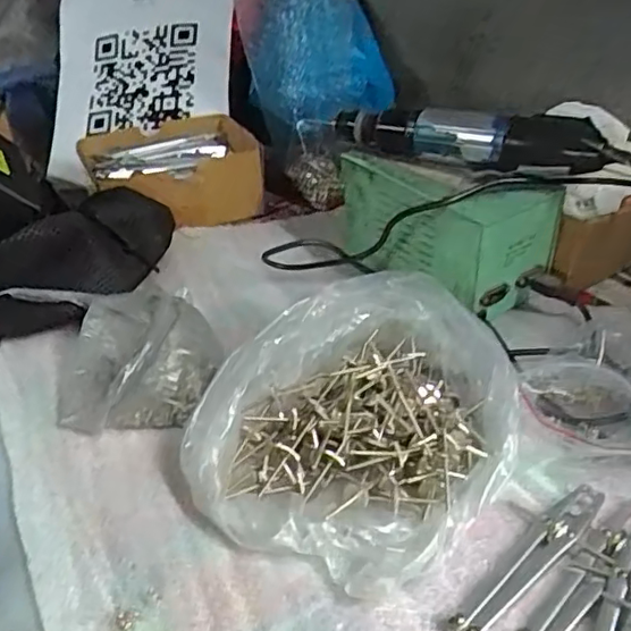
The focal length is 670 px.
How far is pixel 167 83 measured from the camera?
2.473 feet

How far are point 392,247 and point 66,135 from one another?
0.424 m

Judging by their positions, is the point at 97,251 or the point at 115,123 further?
the point at 115,123

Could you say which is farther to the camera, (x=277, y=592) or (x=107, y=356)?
(x=107, y=356)

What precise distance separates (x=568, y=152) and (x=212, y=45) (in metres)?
0.453

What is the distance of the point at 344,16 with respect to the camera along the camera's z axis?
69.1 centimetres

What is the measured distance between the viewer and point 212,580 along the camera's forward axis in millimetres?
340

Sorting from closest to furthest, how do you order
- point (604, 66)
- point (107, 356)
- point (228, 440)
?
point (228, 440), point (107, 356), point (604, 66)

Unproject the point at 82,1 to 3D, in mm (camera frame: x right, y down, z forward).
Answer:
(-282, -380, 812)

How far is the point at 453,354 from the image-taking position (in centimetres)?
45.3

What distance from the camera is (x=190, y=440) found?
0.394 meters

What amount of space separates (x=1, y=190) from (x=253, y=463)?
280mm

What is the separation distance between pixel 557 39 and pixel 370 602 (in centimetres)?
61.0

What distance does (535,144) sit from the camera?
1.586 feet

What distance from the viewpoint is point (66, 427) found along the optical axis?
435 mm

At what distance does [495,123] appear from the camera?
1.615 ft

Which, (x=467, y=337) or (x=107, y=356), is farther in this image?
(x=107, y=356)

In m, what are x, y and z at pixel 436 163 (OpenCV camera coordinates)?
(0.095, -0.120, 0.529)

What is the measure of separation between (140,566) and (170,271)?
0.925 feet

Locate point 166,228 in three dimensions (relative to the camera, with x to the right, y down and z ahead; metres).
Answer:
(-0.132, -0.077, 0.594)

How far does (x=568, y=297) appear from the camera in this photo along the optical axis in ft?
1.690

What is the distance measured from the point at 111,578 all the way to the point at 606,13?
67.4 centimetres

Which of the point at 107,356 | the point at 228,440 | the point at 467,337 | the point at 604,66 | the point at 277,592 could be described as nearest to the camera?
the point at 277,592
